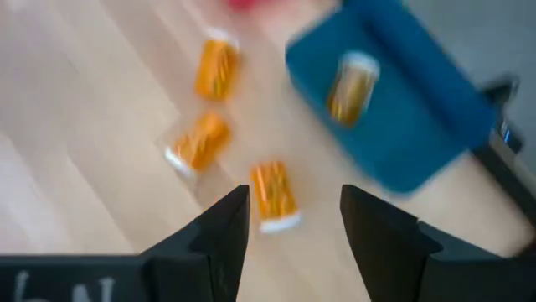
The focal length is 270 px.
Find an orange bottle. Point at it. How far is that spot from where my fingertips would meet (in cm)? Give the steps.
Where the fingertips would meet: at (293, 198), depth ≈ 10.9 cm
Orange bottle: at (278, 209), depth ≈ 29.4 cm
Forward = object depth - fingertip depth = 29.4 - 10.9 = 18.5 cm
Right of the fingertips ≈ 0.1 cm
Down from the fingertips ≈ 4.4 cm
Total distance = sqrt(forward^2 + right^2 + down^2) = sqrt(18.5^2 + 0.1^2 + 4.4^2) = 19.0 cm
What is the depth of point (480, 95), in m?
0.256
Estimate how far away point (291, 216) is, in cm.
29.9
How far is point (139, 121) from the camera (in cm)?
32.4
